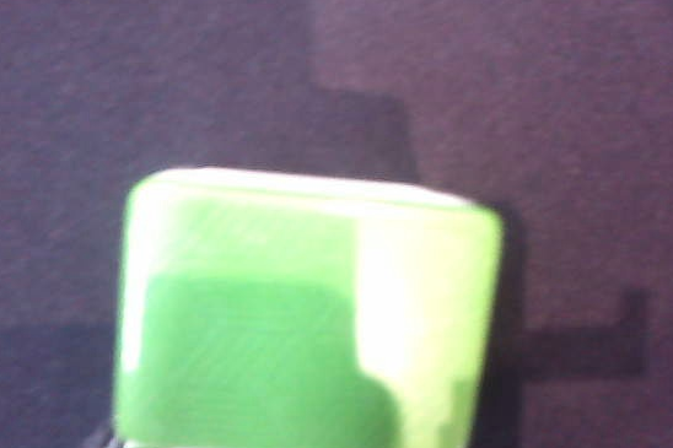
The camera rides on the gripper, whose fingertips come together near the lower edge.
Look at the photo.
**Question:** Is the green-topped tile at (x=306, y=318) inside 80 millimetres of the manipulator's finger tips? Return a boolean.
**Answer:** true

